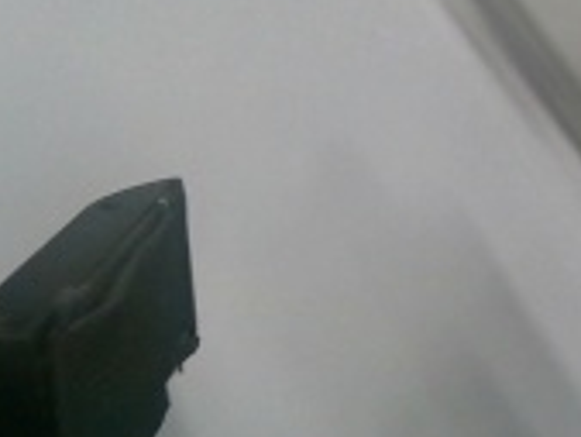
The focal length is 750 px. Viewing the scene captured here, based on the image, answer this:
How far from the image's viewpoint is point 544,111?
168mm

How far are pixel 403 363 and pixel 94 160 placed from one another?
8.0 centimetres

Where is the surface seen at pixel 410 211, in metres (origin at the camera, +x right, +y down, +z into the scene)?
(0.027, -0.002, 0.161)

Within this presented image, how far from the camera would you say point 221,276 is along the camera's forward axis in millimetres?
159

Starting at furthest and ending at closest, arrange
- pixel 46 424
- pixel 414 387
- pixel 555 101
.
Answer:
pixel 555 101, pixel 414 387, pixel 46 424

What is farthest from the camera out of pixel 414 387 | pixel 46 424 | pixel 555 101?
pixel 555 101

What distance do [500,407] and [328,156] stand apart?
65 millimetres

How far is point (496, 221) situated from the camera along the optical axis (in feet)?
0.52

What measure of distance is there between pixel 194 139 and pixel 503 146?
7.0cm

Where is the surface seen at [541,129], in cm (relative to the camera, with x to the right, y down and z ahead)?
(5.8, -2.1, 16.6)

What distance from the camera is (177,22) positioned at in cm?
18.5

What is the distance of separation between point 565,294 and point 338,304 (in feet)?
0.15

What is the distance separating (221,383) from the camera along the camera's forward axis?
0.495ft

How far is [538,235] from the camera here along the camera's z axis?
0.16 metres

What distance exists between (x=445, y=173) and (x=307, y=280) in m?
0.04

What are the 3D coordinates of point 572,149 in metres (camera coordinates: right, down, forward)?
(0.065, -0.016, 0.163)

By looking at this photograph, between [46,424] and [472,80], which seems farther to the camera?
[472,80]

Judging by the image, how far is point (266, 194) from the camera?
0.17m

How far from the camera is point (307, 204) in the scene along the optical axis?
0.537ft

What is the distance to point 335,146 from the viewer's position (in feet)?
0.55

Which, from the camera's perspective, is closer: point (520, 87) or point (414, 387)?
point (414, 387)

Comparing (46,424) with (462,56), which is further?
(462,56)
